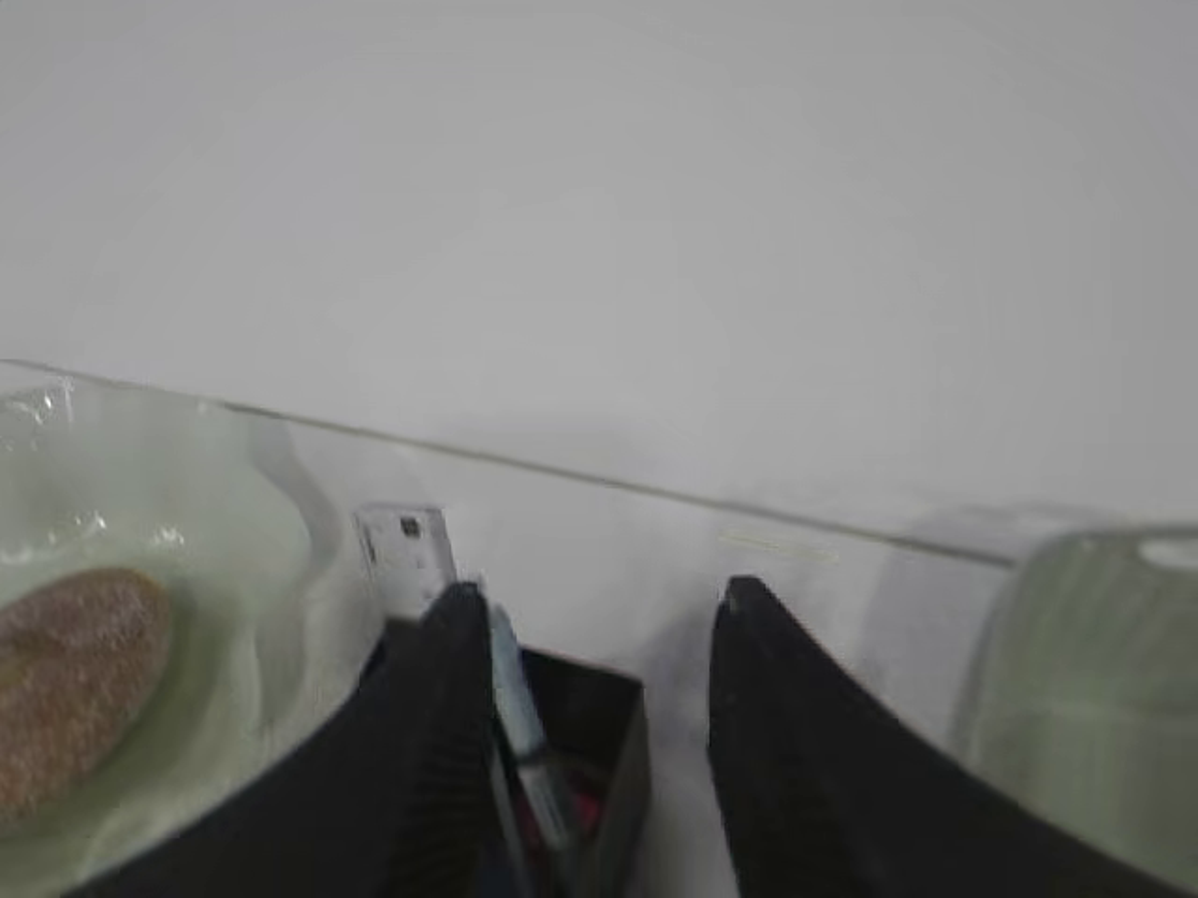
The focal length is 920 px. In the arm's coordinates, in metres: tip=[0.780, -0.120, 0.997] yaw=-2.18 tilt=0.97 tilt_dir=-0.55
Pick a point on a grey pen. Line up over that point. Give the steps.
Grey pen: at (551, 799)
Spot straight below the gripper: (630, 786)
Offset right in the image: about -0.021 m
Offset up in the image: about -0.003 m
Image right, in the arm's axes = (cos(yaw), sin(yaw)) = (cos(-2.18), sin(-2.18)) = (-0.572, -0.820)
Image up, in the arm's axes = (-sin(yaw), cos(yaw)) = (0.820, -0.572)
Move = offset right * image right + offset up * image up = -0.021 * (-0.572, -0.820) + (-0.003) * (0.820, -0.572) = (0.010, 0.019) m
Goal = tip + move = (0.780, -0.120) + (0.010, 0.019) = (0.790, -0.101) m
Length of the move = sqrt(0.010^2 + 0.019^2) = 0.021 m
Lined up before moving (within 0.02 m)? 0.021 >= 0.02, so no
